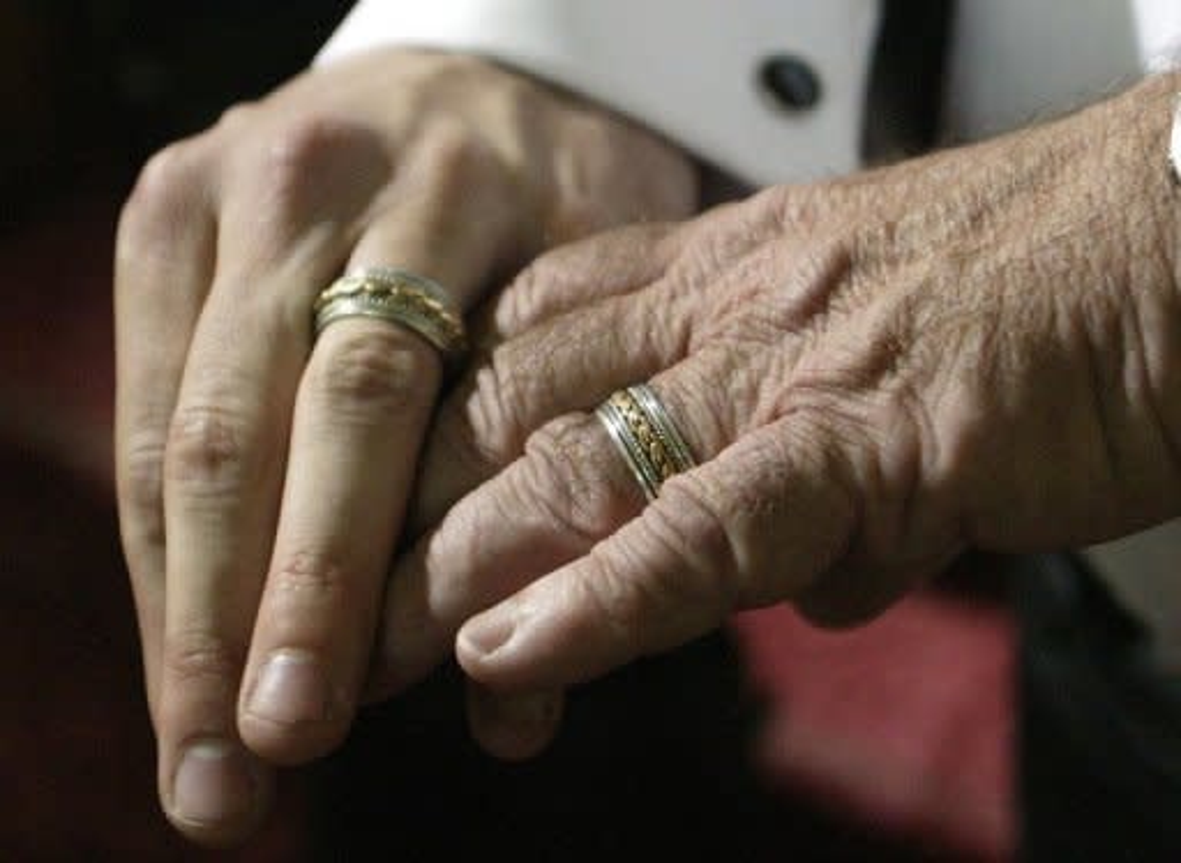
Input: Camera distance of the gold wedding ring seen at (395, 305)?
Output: About 344 mm.
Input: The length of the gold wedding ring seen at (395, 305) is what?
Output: Looks like 22 mm.
